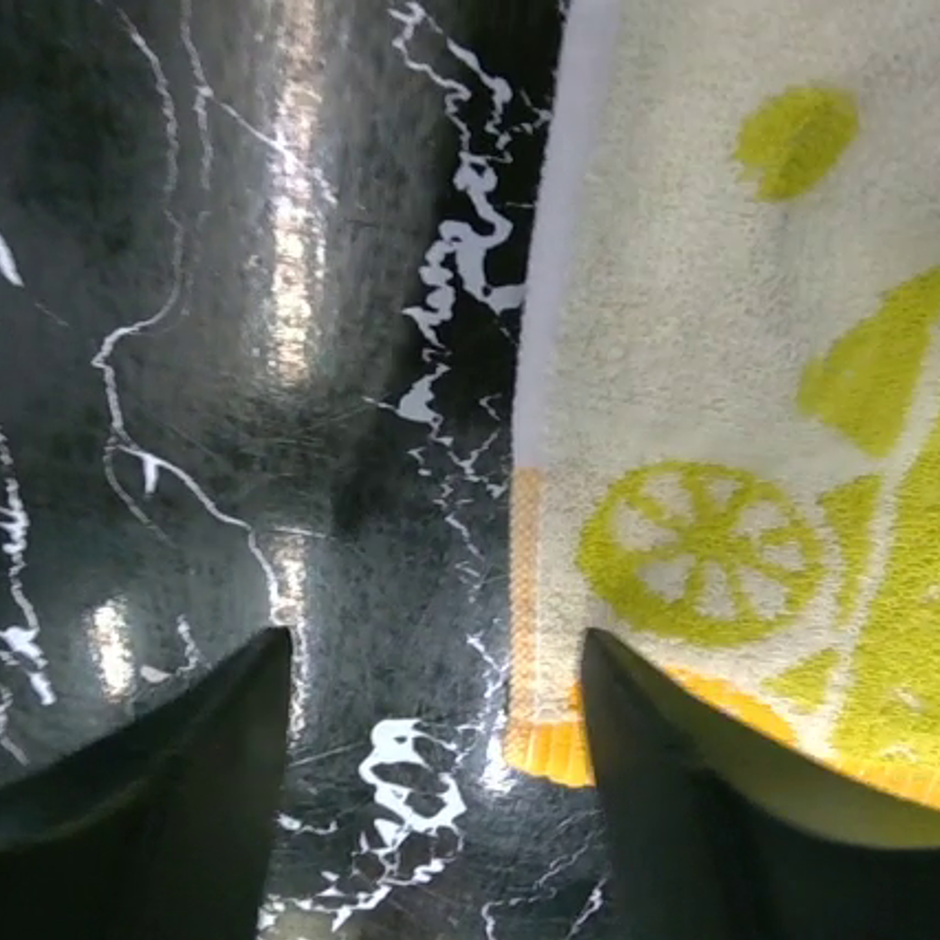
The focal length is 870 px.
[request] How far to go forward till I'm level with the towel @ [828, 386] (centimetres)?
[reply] 0.9 centimetres.
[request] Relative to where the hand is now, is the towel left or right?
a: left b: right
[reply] b: right
